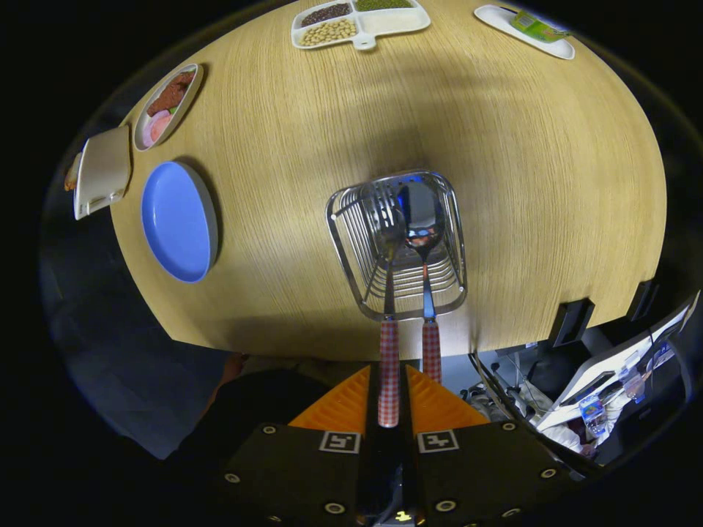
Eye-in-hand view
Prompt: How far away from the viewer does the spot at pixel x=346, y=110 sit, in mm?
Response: 192 mm

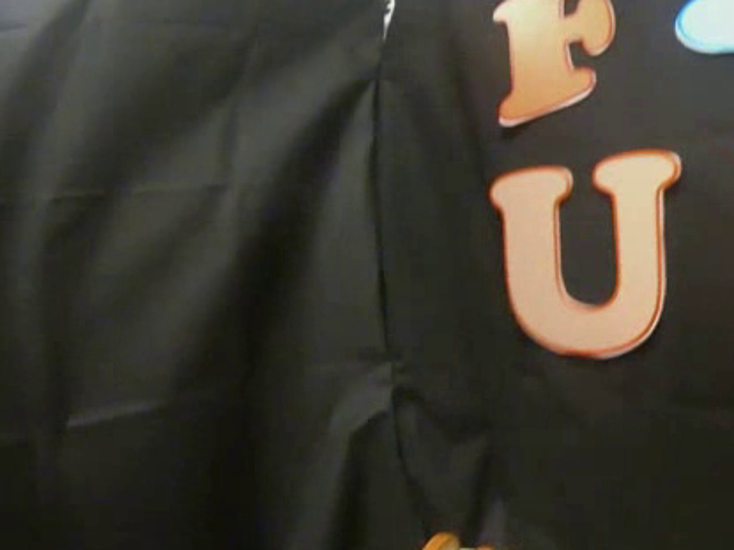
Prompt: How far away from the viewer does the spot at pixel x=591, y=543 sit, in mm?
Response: 718 mm

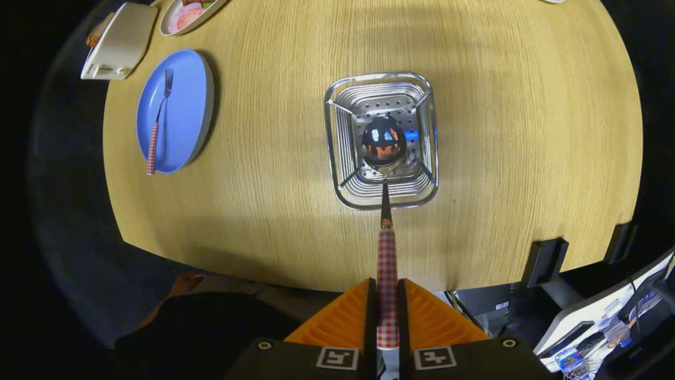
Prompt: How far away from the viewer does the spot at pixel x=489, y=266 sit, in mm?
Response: 270 mm

